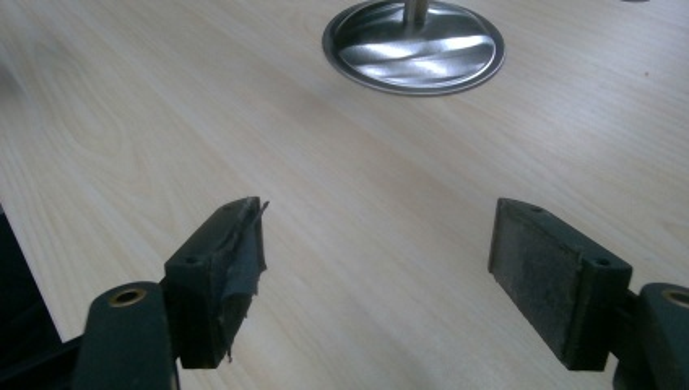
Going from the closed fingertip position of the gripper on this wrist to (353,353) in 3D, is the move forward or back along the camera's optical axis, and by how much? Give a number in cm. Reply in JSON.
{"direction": "forward", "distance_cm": 4.0}

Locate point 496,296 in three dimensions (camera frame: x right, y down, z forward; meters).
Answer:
(0.072, 0.048, 0.166)

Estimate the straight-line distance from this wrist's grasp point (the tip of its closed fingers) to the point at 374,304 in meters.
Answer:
0.069

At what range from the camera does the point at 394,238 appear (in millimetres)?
185

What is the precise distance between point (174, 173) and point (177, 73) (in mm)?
105

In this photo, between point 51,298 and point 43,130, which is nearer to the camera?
point 51,298

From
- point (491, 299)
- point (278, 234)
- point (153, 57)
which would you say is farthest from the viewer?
point (153, 57)

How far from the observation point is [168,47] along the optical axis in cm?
29.6

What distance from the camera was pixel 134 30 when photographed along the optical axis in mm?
315

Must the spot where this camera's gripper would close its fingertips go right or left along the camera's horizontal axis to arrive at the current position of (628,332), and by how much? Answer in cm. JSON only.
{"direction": "right", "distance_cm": 4.2}

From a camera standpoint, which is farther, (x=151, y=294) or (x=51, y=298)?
(x=51, y=298)

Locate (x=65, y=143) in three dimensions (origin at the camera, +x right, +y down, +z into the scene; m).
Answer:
(-0.183, -0.034, 0.231)

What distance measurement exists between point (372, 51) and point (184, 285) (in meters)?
0.251

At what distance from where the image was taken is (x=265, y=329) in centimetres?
15.9

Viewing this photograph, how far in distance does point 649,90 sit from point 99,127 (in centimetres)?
38.8

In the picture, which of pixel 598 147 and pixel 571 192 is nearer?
pixel 571 192

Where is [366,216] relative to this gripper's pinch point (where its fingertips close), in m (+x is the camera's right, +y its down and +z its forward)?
(0.003, 0.006, 0.081)

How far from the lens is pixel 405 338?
15.6 cm

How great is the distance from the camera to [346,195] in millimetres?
202

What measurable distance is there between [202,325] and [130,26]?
35.0 centimetres

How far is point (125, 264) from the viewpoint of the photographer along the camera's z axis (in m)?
0.178

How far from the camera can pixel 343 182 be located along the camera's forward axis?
0.678 ft

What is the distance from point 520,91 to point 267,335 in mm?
233

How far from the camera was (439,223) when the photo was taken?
19.0cm

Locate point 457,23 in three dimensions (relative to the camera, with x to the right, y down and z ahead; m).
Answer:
(0.096, -0.144, 0.296)

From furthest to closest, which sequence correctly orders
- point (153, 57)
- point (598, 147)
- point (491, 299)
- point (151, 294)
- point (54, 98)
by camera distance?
1. point (153, 57)
2. point (54, 98)
3. point (598, 147)
4. point (491, 299)
5. point (151, 294)

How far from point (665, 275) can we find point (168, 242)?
249 mm
